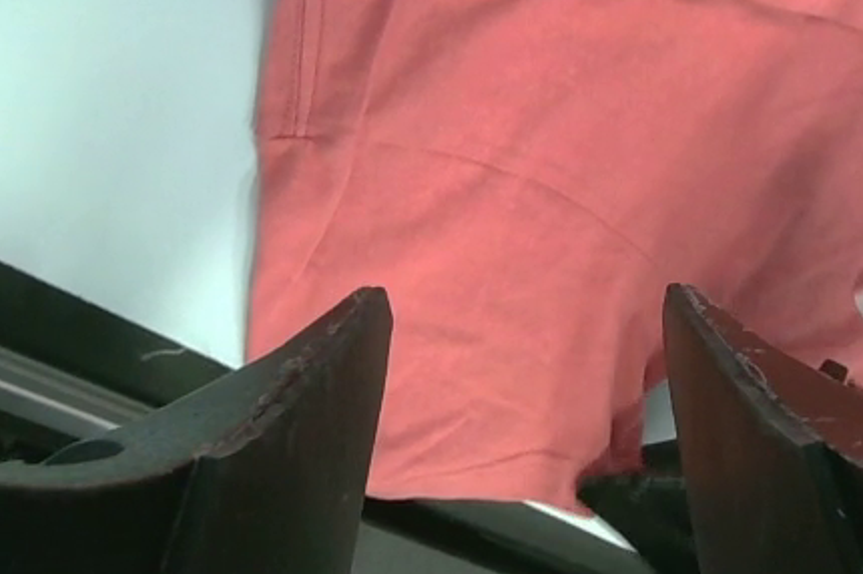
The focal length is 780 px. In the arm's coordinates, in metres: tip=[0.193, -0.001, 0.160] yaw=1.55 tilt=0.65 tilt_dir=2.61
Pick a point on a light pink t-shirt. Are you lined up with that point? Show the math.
Light pink t-shirt: pixel (755, 11)
Going straight down, the gripper lands at: (385, 128)
Error right in the picture ≈ 0.154 m
Error up in the picture ≈ 0.036 m
Picture right, in the arm's axes = (cos(yaw), sin(yaw)) = (cos(1.55), sin(1.55)) = (0.021, 1.000)
Picture up, in the arm's axes = (-sin(yaw), cos(yaw)) = (-1.000, 0.021)
Move = error right × picture right + error up × picture up = 0.154 × (0.021, 1.000) + 0.036 × (-1.000, 0.021) = (-0.033, 0.155) m
Goal = tip + move = (0.193, -0.001) + (-0.033, 0.155) = (0.160, 0.154) m
Distance to move = √((-0.033)² + 0.155²) = 0.158 m
Lined up (within 0.02 m)? 0.158 ≥ 0.02, so no
